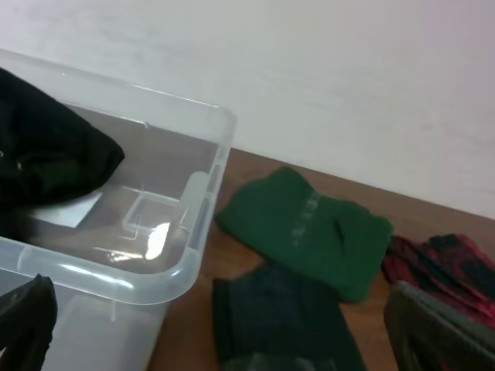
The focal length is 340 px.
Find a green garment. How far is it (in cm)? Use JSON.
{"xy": [316, 232], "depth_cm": 35.6}
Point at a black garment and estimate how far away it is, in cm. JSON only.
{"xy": [278, 318], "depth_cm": 25.7}
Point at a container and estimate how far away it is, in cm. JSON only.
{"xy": [118, 257], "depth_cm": 31.9}
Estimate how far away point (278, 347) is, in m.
0.235
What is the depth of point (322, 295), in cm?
30.0
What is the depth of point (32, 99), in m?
0.366
